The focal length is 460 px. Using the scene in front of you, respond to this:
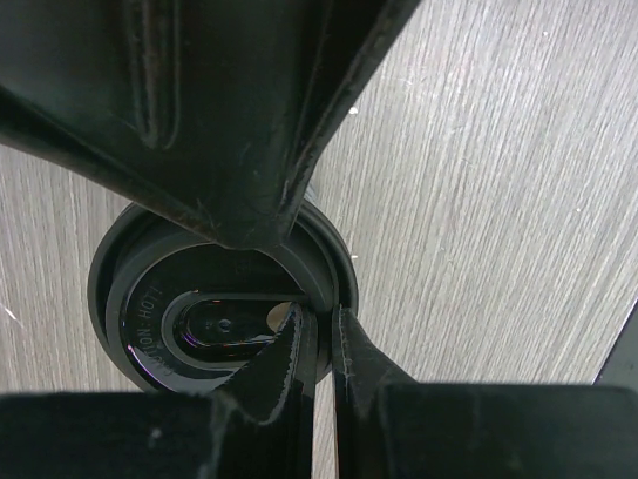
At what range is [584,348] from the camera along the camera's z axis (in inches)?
11.10

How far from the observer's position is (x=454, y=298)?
10.68 inches

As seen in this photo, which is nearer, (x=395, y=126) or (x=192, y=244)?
(x=192, y=244)

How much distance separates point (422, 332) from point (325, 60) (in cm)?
24.5

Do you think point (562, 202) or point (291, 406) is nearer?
point (291, 406)

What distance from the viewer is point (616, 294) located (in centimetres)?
26.6

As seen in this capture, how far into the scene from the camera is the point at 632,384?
29.1 cm

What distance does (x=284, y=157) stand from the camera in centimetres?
7.3

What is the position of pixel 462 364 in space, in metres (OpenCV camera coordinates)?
(0.092, 0.080, 0.289)

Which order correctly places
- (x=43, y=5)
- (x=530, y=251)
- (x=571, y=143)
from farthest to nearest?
1. (x=530, y=251)
2. (x=571, y=143)
3. (x=43, y=5)

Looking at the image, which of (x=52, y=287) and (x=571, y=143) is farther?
(x=52, y=287)

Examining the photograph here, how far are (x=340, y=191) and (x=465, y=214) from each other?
6.9cm

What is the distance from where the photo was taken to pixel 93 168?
0.207ft

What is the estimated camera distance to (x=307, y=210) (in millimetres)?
144

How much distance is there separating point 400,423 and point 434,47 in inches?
8.63

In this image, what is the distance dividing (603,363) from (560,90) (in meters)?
0.177

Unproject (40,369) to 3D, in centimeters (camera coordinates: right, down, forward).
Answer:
(-18.3, 8.5, 30.2)

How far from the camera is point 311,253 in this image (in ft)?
0.468

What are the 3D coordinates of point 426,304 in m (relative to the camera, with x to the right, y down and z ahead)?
(0.064, 0.039, 0.273)

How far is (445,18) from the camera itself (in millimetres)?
214

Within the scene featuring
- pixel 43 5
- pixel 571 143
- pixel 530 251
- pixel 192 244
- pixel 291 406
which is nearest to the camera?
pixel 43 5

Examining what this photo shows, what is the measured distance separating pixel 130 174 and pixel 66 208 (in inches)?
8.73

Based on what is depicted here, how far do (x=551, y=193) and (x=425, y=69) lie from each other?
0.314ft
